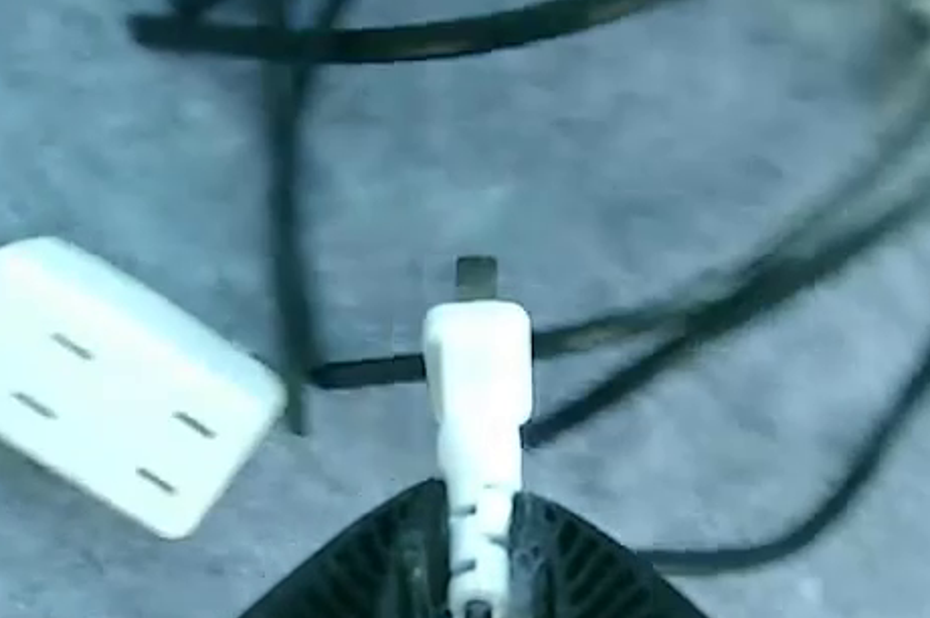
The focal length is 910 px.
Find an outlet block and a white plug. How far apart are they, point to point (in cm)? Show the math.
Outlet block: pixel (102, 382), depth ≈ 14.6 cm
White plug: pixel (478, 392), depth ≈ 12.9 cm
Difference in the image plane ≈ 6.1 cm
Depth difference = 14.6 - 12.9 = 1.7 cm
Total distance = √(difference in the image plane² + depth difference²) = √(6.1² + 1.7²) = 6.3 cm
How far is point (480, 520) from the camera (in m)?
0.124
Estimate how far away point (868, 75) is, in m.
0.160
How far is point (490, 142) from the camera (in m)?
0.159
